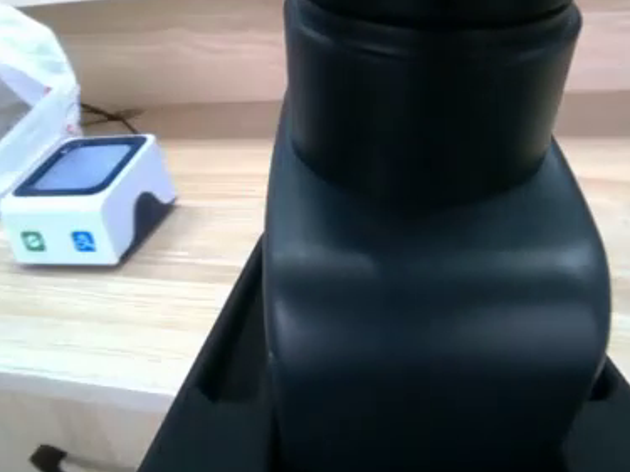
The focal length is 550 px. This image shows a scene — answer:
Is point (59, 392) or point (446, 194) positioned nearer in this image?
point (446, 194)

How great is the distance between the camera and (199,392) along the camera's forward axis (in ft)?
0.27

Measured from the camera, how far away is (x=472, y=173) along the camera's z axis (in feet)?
0.20

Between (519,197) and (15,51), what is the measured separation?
642mm

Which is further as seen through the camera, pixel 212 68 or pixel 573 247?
pixel 212 68

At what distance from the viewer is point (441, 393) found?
59mm

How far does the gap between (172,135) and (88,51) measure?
0.22 meters

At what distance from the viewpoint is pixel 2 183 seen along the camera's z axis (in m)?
0.54

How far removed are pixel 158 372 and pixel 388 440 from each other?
0.29m

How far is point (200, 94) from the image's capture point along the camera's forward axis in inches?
30.28

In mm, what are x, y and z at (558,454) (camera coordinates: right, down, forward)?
(32, 29, 69)

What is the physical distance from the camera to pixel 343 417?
0.205 ft

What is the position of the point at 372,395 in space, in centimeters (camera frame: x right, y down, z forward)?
(0.6, 1.8, 6.0)

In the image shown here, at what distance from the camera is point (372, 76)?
56 millimetres

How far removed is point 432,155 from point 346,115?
0.034ft

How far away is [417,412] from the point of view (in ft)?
0.20

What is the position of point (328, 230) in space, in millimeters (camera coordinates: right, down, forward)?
(2, -1, 62)

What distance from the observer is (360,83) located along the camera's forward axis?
0.187 ft

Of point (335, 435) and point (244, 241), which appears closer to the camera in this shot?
point (335, 435)

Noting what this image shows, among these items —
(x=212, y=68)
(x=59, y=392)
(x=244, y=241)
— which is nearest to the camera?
(x=59, y=392)

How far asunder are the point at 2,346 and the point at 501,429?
38.9 centimetres

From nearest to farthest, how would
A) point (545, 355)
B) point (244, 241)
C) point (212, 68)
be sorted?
1. point (545, 355)
2. point (244, 241)
3. point (212, 68)
